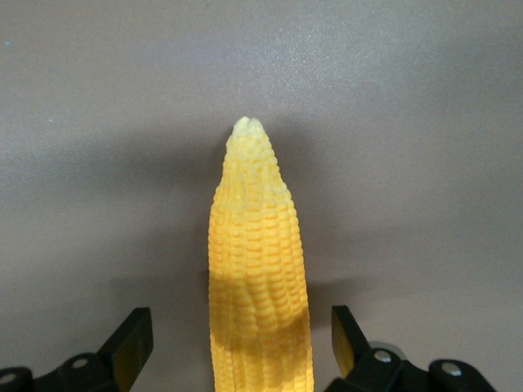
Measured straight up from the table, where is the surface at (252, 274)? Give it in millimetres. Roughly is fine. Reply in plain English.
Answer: Its height is 36mm.
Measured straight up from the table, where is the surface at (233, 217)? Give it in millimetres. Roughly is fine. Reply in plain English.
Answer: Its height is 31mm.
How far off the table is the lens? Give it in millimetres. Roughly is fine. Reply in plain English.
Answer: The camera is at 153mm.
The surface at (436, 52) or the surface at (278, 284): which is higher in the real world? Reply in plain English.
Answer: The surface at (278, 284) is higher.
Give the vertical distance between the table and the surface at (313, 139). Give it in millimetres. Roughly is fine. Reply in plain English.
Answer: Its height is 0mm.
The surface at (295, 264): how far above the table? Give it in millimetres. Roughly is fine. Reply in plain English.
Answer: Its height is 29mm.
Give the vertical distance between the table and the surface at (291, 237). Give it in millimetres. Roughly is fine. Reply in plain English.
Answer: Its height is 28mm.
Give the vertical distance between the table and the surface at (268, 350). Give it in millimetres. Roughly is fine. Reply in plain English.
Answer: Its height is 40mm.
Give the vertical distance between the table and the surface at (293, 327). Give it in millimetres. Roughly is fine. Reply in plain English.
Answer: It's 35mm up.
